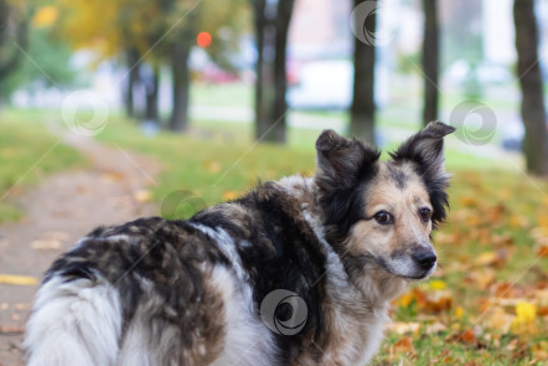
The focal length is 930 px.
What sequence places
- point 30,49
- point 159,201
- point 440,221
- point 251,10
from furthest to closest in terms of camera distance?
point 30,49
point 251,10
point 159,201
point 440,221

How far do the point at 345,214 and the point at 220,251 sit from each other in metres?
0.77

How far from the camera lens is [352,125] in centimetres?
1734

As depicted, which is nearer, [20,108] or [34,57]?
[34,57]

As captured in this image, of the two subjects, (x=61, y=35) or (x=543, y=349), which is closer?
(x=543, y=349)

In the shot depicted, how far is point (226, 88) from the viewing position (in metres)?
68.0

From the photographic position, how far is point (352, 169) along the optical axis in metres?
4.37

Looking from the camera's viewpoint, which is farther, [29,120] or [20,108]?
[20,108]

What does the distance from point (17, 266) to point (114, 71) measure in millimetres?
49537

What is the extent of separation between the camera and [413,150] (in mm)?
4649

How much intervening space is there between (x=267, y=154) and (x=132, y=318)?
14.4 metres

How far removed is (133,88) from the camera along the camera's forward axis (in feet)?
157

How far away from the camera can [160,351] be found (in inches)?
134

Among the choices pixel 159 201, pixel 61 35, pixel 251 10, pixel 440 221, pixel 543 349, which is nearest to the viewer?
pixel 440 221

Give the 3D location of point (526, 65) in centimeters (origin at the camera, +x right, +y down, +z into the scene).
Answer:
(416, -195, 1514)

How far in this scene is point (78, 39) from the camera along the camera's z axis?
40.4 m

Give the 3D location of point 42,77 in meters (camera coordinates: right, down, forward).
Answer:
(-15.39, -6.99, 64.17)

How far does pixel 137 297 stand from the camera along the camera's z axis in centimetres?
340

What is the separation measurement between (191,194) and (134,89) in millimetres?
38447

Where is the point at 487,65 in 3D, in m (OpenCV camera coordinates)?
(11.85, -6.55, 51.09)

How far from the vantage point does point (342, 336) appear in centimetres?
423

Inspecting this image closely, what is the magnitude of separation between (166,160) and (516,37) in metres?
6.95

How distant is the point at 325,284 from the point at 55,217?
8008 mm
